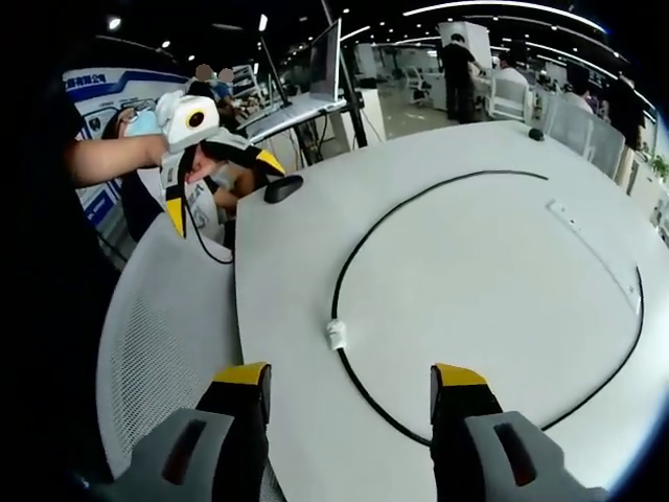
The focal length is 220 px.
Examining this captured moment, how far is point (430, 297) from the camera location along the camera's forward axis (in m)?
0.238

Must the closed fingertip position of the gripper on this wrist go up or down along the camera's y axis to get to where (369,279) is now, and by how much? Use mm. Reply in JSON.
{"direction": "up", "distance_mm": 37}

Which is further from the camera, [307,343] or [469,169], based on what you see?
[469,169]

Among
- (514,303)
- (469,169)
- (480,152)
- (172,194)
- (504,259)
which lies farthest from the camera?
(480,152)

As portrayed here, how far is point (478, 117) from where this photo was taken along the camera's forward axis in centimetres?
226.9

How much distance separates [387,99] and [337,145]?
279.3cm

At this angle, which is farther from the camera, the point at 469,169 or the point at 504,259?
the point at 469,169

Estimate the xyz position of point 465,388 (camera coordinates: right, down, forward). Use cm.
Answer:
(5.0, 5.3, 6.9)

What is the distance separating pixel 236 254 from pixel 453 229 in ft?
1.201

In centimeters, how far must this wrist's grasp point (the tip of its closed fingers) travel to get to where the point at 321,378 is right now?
10.3

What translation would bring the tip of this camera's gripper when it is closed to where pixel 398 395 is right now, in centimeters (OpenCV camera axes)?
(4.9, 6.7, 5.2)

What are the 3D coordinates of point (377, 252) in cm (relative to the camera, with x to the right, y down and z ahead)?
(4.7, -1.0, 30.0)

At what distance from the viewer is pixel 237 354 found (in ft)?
0.885

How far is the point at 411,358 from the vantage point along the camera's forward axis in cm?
19.9

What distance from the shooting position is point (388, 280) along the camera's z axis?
0.874 ft

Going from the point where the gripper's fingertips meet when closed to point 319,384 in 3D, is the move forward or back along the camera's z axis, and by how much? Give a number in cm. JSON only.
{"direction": "forward", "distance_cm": 7.6}

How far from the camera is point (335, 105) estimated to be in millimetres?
442

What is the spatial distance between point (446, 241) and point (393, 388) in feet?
0.671

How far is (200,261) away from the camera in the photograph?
1.030 feet

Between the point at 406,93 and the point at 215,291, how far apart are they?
4.991m

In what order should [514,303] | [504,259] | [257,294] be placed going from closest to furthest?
1. [514,303]
2. [504,259]
3. [257,294]

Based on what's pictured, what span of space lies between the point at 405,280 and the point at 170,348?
31.0 cm

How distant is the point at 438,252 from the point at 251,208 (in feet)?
1.336

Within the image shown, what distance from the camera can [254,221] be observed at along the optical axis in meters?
0.432

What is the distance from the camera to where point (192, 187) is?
622mm

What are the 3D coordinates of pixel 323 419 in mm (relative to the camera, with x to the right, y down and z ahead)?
(-19, 156, 175)
